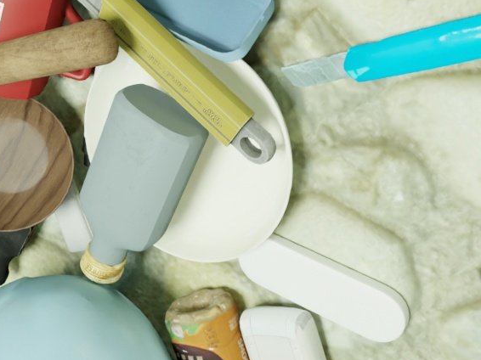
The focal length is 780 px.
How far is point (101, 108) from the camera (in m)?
0.63
